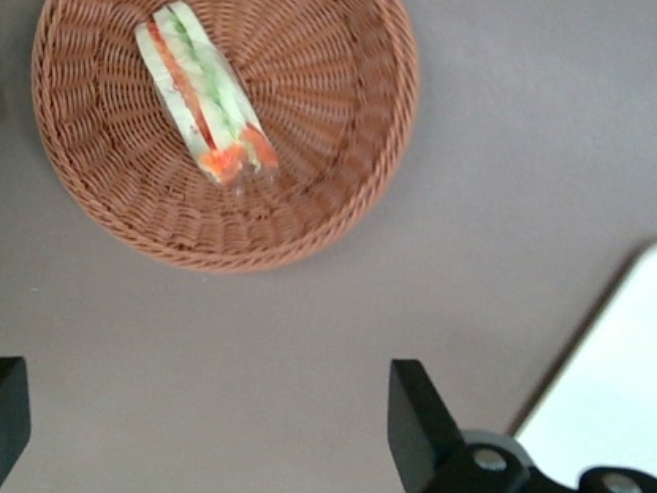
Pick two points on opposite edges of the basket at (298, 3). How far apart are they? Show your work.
Real size: about 29.3 cm
Edges: (32, 78), (417, 78)
Size in the image = 417 - 32 = 385 px
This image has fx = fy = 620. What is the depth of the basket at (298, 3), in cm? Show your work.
Distance from the camera = focal length * real size / size in the image = 620 * 29.3 / 385 = 47.2 cm
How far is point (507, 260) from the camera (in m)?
0.545
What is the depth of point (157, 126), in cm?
51.6
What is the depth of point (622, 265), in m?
0.542
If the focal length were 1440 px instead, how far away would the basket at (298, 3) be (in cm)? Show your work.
Distance from the camera = focal length * real size / size in the image = 1440 * 29.3 / 385 = 109.6 cm
